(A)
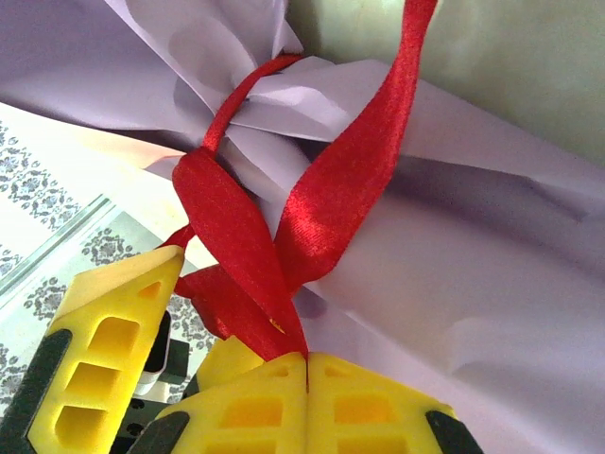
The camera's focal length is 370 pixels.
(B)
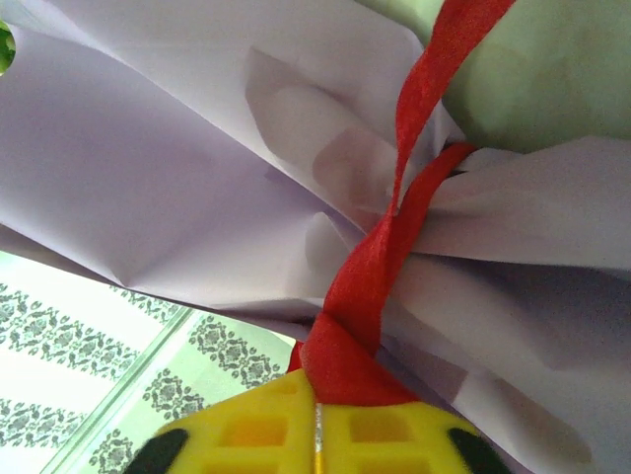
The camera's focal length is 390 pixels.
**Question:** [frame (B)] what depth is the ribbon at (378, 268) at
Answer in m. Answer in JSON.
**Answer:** {"value_m": 0.076}

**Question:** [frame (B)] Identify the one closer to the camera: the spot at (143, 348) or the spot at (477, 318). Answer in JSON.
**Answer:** {"value": "spot at (477, 318)"}

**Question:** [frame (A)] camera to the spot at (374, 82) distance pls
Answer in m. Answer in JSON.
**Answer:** {"value_m": 0.102}

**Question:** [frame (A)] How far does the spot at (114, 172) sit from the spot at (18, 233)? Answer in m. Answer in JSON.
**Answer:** {"value_m": 0.297}

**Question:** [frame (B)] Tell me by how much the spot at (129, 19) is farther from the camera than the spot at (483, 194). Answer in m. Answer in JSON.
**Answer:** {"value_m": 0.040}

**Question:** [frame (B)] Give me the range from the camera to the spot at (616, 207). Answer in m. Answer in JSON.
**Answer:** {"value_m": 0.067}

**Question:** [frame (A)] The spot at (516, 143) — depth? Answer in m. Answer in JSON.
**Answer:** {"value_m": 0.093}

